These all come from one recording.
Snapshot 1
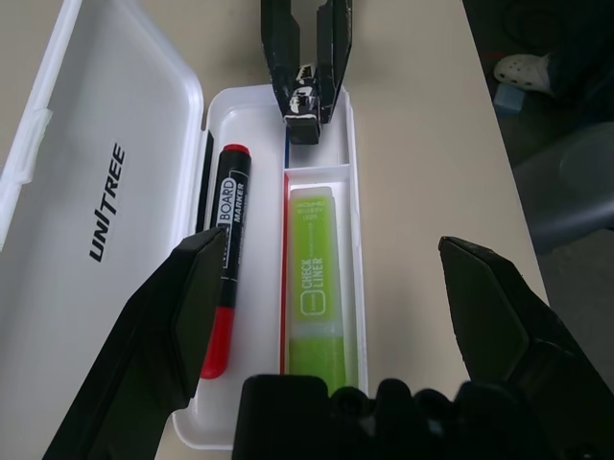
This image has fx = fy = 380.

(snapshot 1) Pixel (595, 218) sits 0.320 m from the camera.
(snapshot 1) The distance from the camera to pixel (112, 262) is 0.158 m.
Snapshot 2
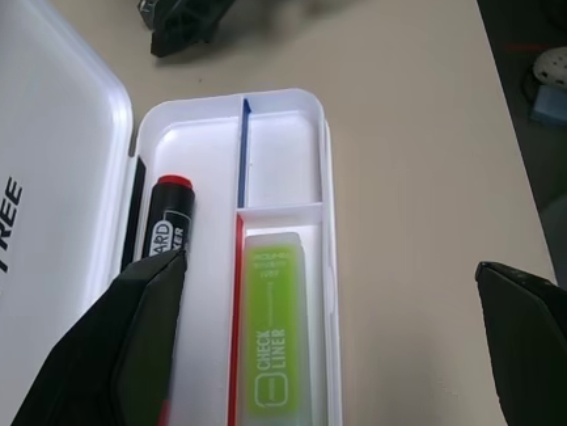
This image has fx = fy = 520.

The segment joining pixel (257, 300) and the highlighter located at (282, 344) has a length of 0.020 m.
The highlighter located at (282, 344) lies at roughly 0.182 m from the camera.
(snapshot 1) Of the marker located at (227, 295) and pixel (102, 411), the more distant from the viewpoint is the marker located at (227, 295).
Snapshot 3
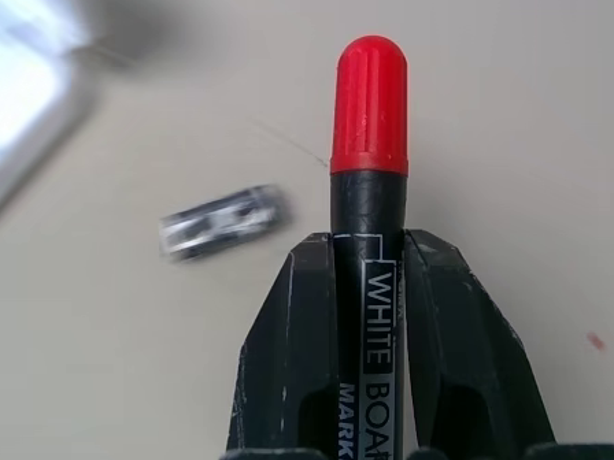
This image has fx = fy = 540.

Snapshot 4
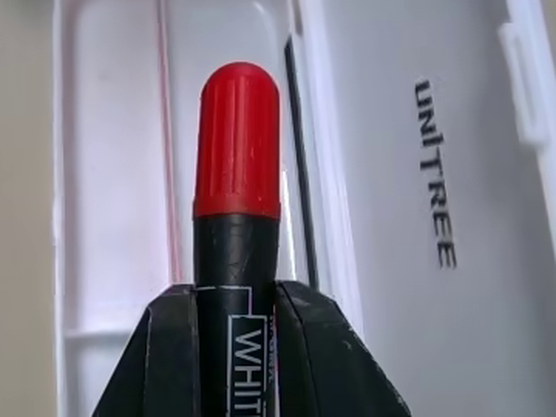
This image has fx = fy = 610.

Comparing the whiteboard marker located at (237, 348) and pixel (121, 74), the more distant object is pixel (121, 74).
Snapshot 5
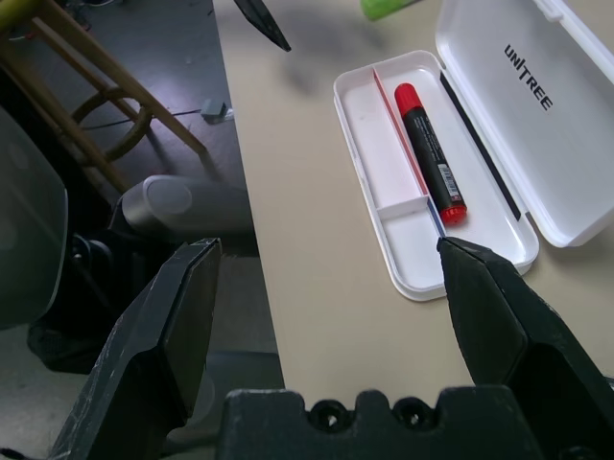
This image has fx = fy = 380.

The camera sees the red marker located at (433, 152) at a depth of 0.267 m.
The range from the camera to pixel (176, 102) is 1.483 m.
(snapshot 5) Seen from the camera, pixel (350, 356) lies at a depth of 0.229 m.
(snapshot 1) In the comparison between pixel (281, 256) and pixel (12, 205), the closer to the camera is pixel (12, 205).
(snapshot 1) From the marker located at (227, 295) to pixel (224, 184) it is 0.060 m.
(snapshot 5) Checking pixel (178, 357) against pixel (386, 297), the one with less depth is pixel (178, 357).
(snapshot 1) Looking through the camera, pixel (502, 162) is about 0.212 m away.
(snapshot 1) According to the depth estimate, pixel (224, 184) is 0.204 m from the camera.
